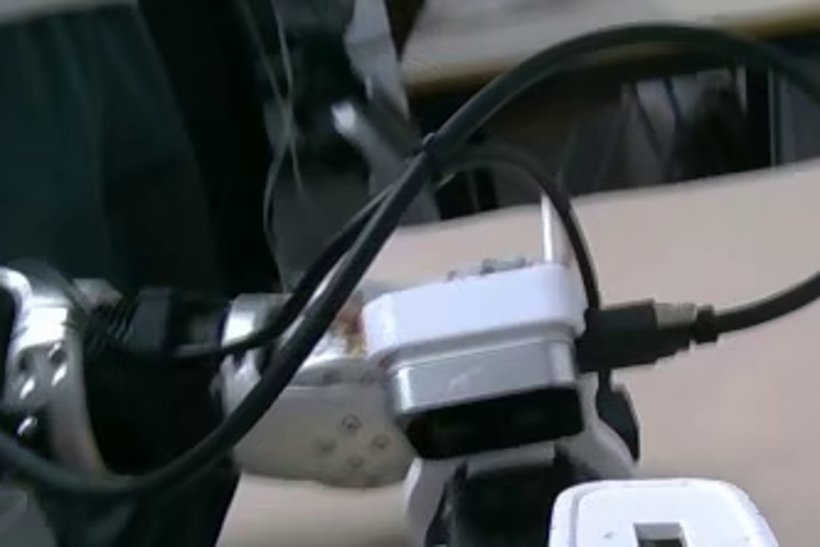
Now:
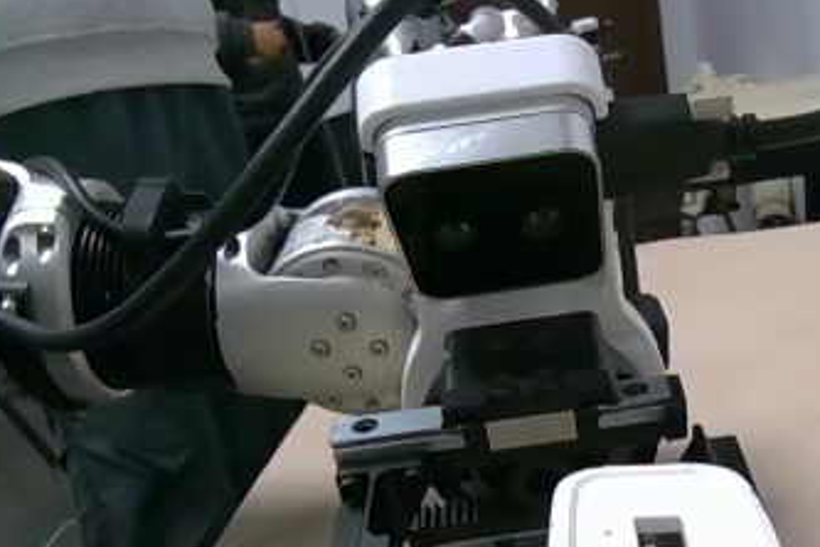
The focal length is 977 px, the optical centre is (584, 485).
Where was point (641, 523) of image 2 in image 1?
moved
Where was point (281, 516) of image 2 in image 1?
out of view
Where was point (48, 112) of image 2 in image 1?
out of view
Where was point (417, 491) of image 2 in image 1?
out of view
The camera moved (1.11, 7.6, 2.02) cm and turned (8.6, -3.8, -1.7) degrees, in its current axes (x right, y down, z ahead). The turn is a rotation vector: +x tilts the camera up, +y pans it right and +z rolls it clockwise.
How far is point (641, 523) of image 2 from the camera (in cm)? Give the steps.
In image 1: it moved, so can't triangulate
Depth by eye ≈ 9.7 cm
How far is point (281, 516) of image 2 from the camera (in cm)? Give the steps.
In image 1: out of view, so can't triangulate
Depth by eye ≈ 35.3 cm
